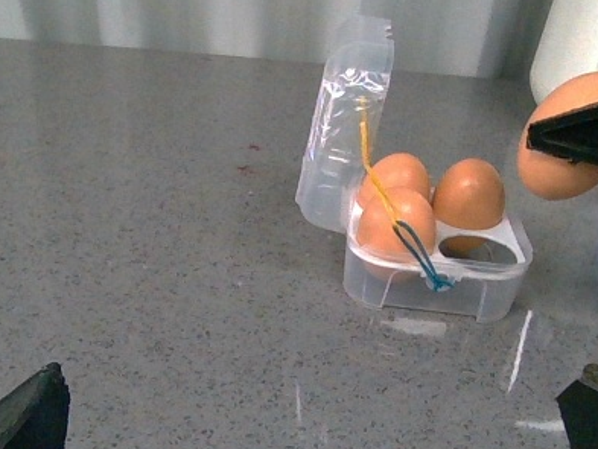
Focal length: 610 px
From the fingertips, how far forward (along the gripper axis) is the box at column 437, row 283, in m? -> 0.184
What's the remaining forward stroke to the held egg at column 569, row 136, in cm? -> 14.8
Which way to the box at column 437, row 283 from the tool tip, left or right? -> right
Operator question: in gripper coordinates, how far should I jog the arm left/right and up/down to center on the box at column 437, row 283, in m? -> right by 0.082 and down by 0.097
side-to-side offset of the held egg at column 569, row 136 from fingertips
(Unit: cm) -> right by 11.1
